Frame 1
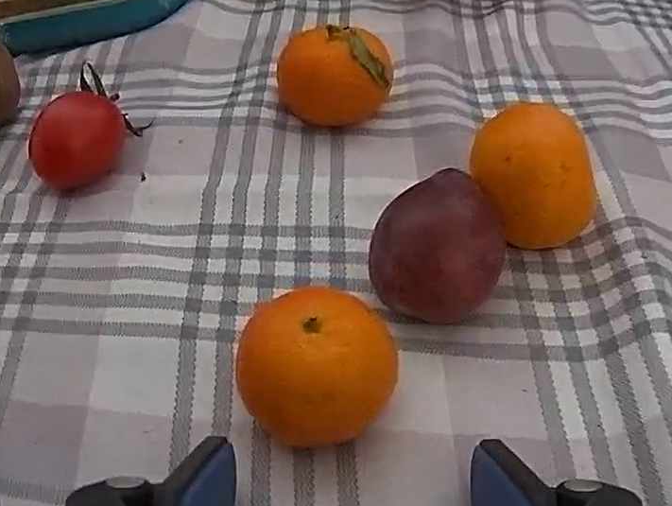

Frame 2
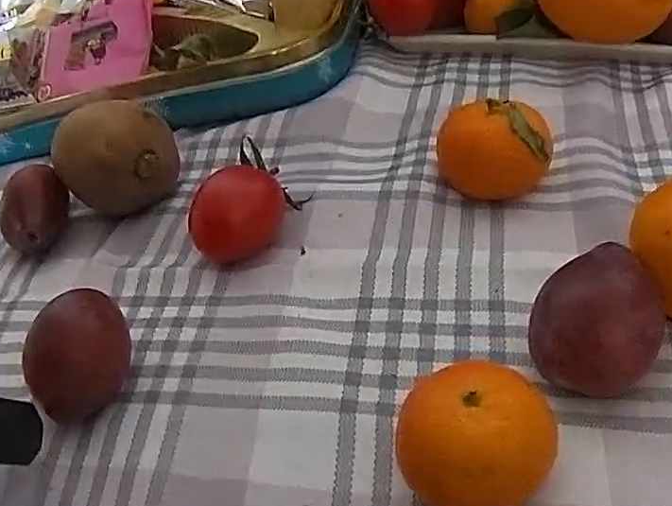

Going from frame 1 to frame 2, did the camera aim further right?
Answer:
No.
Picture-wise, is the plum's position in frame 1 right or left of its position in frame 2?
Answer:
Left.
